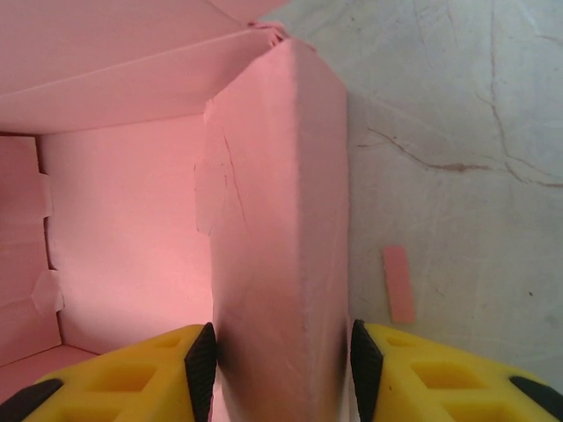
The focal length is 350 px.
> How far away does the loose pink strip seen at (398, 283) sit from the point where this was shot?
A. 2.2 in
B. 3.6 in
B
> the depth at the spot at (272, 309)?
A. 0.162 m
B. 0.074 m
B
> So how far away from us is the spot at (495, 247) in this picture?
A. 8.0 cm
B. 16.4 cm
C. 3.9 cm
A
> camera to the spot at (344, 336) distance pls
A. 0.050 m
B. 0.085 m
B
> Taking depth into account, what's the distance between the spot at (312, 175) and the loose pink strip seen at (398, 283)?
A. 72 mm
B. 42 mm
B
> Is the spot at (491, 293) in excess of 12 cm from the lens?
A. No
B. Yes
A
